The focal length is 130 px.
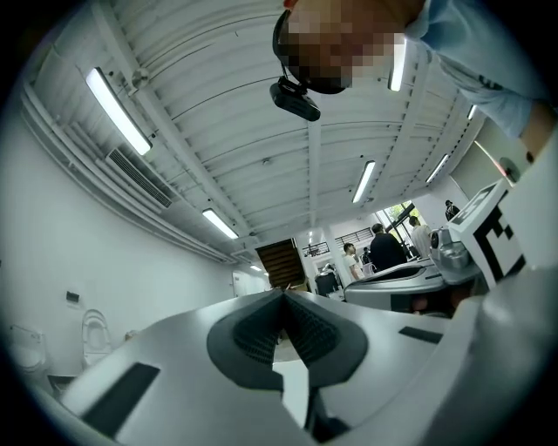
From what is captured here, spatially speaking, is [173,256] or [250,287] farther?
[250,287]

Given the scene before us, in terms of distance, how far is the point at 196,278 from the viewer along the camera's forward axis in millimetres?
2927

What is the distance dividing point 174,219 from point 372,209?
5704mm

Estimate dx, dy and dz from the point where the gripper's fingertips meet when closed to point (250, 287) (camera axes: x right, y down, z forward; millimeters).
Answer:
(-1383, 2858, 5482)

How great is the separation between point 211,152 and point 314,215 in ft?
9.010

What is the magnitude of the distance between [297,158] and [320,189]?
1056 millimetres

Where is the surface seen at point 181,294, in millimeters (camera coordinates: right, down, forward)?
(-2157, 1543, 2271)

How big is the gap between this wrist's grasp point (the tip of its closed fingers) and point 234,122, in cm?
189.9

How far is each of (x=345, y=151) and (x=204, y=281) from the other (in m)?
4.519

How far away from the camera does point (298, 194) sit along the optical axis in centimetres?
285.2

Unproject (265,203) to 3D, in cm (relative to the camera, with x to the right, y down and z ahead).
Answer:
(-33.7, -45.9, 285.2)

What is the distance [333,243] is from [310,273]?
1.197 metres

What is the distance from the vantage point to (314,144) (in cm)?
170.0

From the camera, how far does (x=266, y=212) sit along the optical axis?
3.154 meters

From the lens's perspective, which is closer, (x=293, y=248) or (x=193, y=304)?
(x=193, y=304)

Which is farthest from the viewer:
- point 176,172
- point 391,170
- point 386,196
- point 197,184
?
point 386,196

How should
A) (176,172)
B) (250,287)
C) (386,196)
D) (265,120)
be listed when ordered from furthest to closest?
(250,287)
(386,196)
(176,172)
(265,120)

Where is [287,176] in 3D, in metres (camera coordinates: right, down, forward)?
(0.118, -0.878, 2.328)

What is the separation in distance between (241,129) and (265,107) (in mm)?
403

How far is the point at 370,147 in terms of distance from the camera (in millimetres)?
2027

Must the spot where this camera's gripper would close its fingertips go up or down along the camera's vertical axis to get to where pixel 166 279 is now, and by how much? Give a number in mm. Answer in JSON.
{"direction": "down", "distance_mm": 1059}

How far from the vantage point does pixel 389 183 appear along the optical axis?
3.148m

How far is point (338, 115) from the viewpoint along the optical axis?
147.4cm

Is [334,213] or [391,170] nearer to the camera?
[391,170]

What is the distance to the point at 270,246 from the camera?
4.669 m

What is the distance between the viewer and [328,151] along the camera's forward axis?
2.002 meters

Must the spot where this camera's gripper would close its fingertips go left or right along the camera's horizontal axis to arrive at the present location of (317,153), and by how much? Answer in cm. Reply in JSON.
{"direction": "right", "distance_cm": 55.3}
